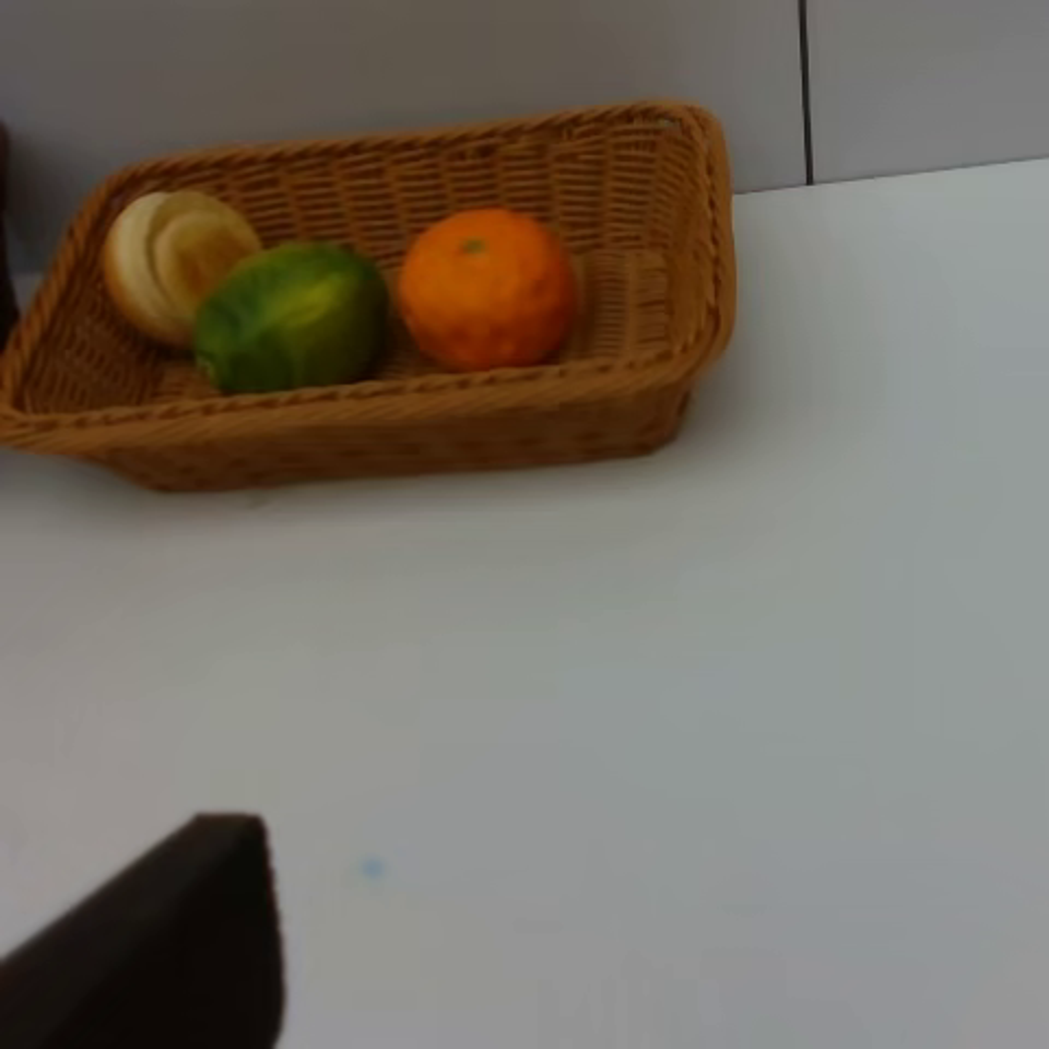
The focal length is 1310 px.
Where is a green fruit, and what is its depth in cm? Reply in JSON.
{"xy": [298, 317], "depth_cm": 52.1}
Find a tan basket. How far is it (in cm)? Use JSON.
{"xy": [628, 180], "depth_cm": 60.8}
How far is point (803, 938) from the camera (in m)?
0.390
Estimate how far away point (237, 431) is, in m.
0.482
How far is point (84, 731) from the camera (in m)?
0.473
